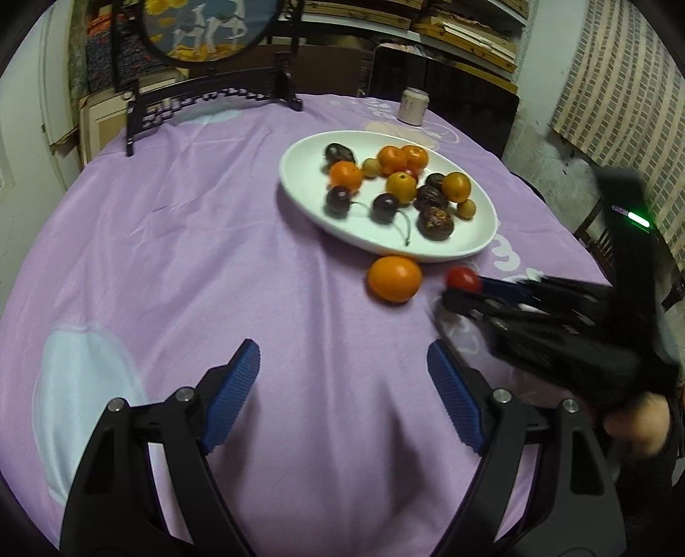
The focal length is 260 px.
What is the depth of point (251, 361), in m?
0.105
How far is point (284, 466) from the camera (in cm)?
11.6
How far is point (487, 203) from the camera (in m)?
0.286
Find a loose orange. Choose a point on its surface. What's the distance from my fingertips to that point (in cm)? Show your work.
Where the fingertips would meet: at (342, 341), depth ≈ 13.1 cm
Loose orange: at (394, 279), depth ≈ 18.7 cm
Forward = object depth - fingertip depth = 18.7 - 13.1 = 5.6 cm
Right of the fingertips ≈ 3.7 cm
Down from the fingertips ≈ -3.0 cm
Total distance = √(forward² + right² + down²) = √(5.6² + 3.7² + (-3.0)²) = 7.4 cm
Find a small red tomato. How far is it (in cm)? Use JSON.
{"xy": [463, 279], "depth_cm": 18.3}
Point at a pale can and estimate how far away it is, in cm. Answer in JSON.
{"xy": [413, 106], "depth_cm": 51.5}
